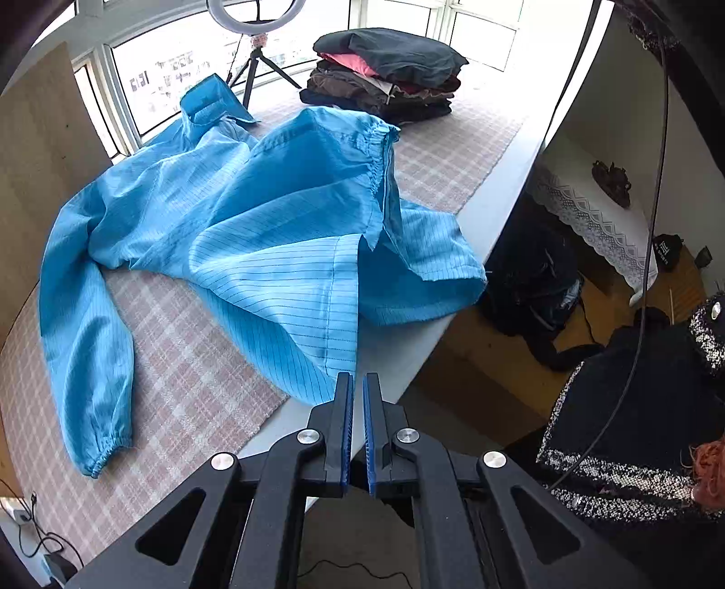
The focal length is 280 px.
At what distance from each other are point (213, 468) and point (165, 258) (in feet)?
0.893

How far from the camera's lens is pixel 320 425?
0.085m

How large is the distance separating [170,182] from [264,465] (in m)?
0.367

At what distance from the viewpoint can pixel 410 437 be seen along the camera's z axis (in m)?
0.074

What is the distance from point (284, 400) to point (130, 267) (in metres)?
0.251

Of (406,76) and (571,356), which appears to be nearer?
(406,76)

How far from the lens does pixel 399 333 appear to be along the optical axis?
0.249 metres

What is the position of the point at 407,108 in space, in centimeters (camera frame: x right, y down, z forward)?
(8.4, -35.2, 39.4)

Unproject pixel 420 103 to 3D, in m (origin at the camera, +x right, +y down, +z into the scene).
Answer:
(0.109, -0.367, 0.393)

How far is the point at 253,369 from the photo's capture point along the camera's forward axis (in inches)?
8.61

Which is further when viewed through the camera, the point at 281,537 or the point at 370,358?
the point at 370,358

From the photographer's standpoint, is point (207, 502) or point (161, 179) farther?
point (161, 179)

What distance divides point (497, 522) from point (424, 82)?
0.526 metres

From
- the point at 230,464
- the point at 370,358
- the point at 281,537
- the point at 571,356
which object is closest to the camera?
the point at 281,537

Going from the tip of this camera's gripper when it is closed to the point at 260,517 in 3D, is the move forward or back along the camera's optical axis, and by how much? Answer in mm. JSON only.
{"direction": "back", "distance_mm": 86}

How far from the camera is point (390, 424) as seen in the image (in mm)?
84

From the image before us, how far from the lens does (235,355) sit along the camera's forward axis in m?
0.223

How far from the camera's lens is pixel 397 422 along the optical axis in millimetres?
84

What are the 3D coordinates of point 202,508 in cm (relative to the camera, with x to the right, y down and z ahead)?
(-3.7, 4.8, 4.5)

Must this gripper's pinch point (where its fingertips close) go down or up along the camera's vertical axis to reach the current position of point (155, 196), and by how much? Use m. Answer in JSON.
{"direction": "up", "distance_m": 0.178}

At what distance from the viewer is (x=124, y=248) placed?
24.4cm

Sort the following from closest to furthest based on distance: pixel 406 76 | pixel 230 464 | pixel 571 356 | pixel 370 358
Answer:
pixel 230 464
pixel 370 358
pixel 406 76
pixel 571 356

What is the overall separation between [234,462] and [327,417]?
0.117ft

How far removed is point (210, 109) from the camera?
1.087ft

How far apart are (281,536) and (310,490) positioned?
0.023 metres

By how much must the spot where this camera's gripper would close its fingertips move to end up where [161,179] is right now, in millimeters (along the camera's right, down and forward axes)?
(-263, -204, 139)

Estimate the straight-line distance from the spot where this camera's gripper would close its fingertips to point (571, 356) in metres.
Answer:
0.901
